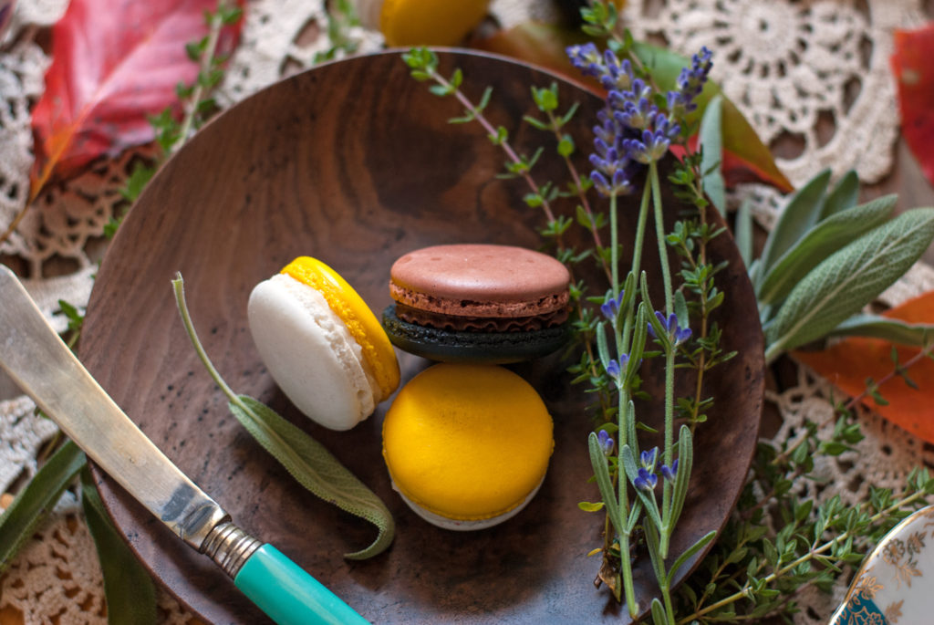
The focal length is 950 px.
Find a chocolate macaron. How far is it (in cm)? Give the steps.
Position in the image: (478, 304)
Edges: (392, 304), (568, 304)
Span in the image = 568 - 392 = 176 px
Real span ≈ 4.3 cm
Distance = focal length × real span / span in the image = 950 × 4.3 / 176 = 23.2 cm
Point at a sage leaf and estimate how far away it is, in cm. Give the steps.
Position in the image: (298, 451)
Edges: (171, 282), (388, 546)
Span in the image = √((388 - 171)² + (546 - 282)²) = 342 px
Real span ≈ 8.7 cm
Distance = focal length × real span / span in the image = 950 × 8.7 / 342 = 24.2 cm
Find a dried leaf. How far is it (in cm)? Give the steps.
Position in the image: (664, 72)
Edges: (502, 30), (793, 187)
Span in the image = √((793 - 502)² + (187 - 30)²) = 331 px
Real span ≈ 9.8 cm
Distance = focal length × real span / span in the image = 950 × 9.8 / 331 = 28.1 cm
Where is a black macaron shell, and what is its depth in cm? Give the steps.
Position in the image: (472, 343)
Edges: (387, 334), (565, 345)
Span in the image = √((565 - 387)² + (345 - 334)²) = 178 px
Real span ≈ 4.3 cm
Distance = focal length × real span / span in the image = 950 × 4.3 / 178 = 22.9 cm
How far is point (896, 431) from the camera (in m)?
0.268
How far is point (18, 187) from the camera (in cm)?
28.1
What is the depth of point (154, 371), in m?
0.252
